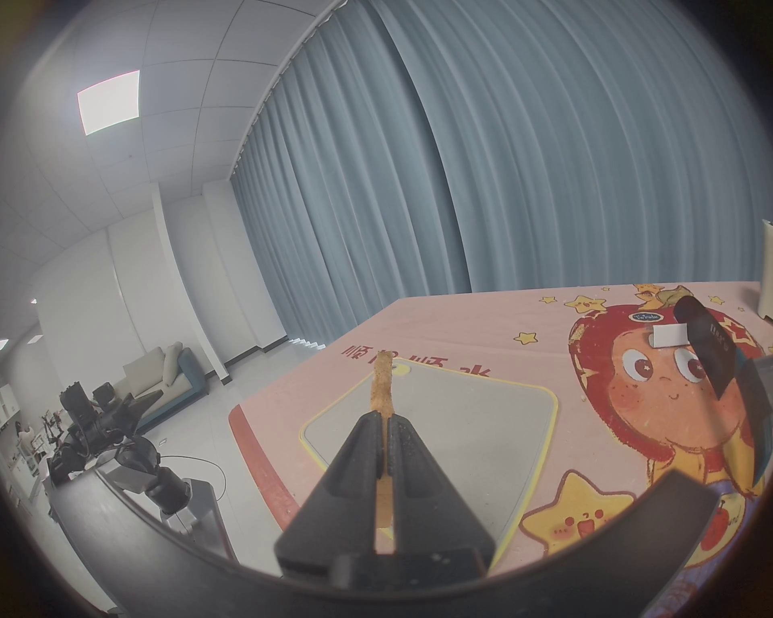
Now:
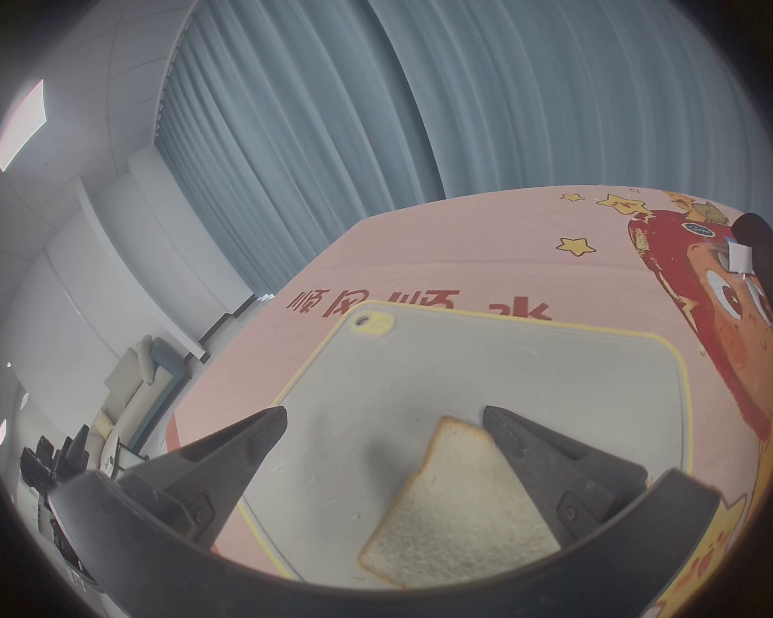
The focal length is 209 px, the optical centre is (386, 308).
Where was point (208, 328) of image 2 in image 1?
[236, 355]
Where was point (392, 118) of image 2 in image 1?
[433, 214]
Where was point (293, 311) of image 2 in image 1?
[347, 356]
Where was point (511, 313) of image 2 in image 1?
[470, 372]
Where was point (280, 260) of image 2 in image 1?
[319, 311]
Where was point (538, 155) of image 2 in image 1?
[550, 251]
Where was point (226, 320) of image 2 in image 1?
[255, 352]
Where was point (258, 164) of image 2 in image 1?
[319, 227]
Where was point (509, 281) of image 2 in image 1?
[476, 356]
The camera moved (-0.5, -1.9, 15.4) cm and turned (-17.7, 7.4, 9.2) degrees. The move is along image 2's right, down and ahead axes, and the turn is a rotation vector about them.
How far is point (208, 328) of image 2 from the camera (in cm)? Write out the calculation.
Match in image 1: (236, 355)
Lens distortion: too large to triangulate
Estimated depth: about 262.4 cm
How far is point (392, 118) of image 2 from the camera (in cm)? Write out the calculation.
Match in image 1: (433, 214)
Lens distortion: too large to triangulate
Estimated depth: about 65.1 cm
